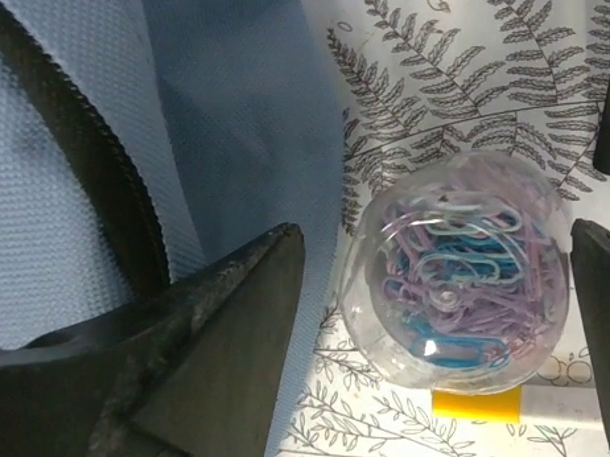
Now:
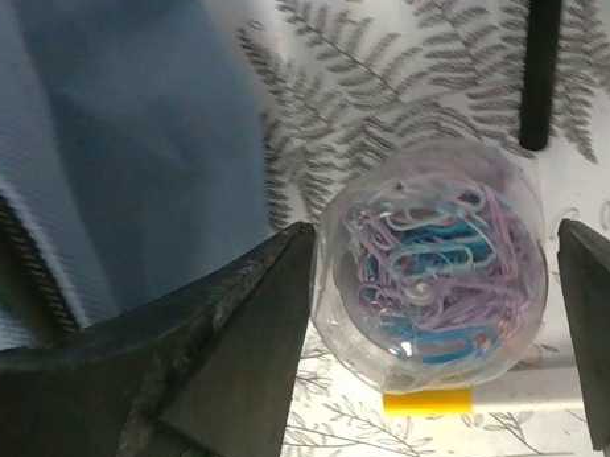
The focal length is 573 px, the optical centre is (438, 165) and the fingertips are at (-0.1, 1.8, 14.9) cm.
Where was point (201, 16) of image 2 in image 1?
[298, 15]
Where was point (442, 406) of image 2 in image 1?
[489, 412]
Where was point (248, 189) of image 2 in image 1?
[326, 185]
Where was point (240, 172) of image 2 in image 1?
[320, 168]
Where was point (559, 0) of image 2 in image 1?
out of view
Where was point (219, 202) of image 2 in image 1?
[298, 195]
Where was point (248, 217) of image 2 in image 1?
[324, 211]
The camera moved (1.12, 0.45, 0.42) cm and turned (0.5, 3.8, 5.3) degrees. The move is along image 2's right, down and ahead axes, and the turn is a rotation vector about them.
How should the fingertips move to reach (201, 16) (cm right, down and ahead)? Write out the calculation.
Match in image 1: (298, 15)
Lens distortion: small
With the camera's turn undone = (298, 15) rotated by (-0.5, -3.8, -5.3) degrees = (244, 33)
Disparity in x = 244 − 201 = 43 px
Pixels from centre = 244 − 438 = -194 px
Depth = (focal length × move right − pixels from centre × move ahead) / disparity = (573 × 1.12 − (-194) × 0.42) / 43 = (641.76 − (-81.48)) / 43 = 723.24 / 43 = 16.8 cm
Right of the camera = (x − centre x) × depth / focal length = (201 − 438) × 16.8 / 573 = -6.9 cm
Down from the camera = (y − centre y) × depth / focal length = (16 − 165) × 16.8 / 573 = -4.4 cm
From the fingertips = (right, down, depth) − fingertips = (-6.9, -4.4, 16.8) − (-0.1, 1.8, 14.9) = (-6.8, -6.2, 1.9) cm
Between the fingers? no
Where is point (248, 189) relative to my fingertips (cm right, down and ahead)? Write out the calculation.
Match in image 1: (326, 185)
Lens distortion: small
With the camera's turn undone = (326, 185) rotated by (-0.5, -3.8, -5.3) degrees = (289, 203)
Disparity in x = 289 − 248 = 41 px
Pixels from centre = 289 − 438 = -149 px
Depth = (focal length × move right − pixels from centre × move ahead) / disparity = (573 × 1.12 − (-149) × 0.42) / 41 = (641.76 − (-62.58)) / 41 = 704.34 / 41 = 17.2 cm
Right of the camera = (x − centre x) × depth / focal length = (248 − 438) × 17.2 / 573 = -5.7 cm
Down from the camera = (y − centre y) × depth / focal length = (189 − 165) × 17.2 / 573 = 0.7 cm
From the fingertips = (right, down, depth) − fingertips = (-5.7, 0.7, 17.2) − (-0.1, 1.8, 14.9) = (-5.6, -1.1, 2.3) cm
Between the fingers? no
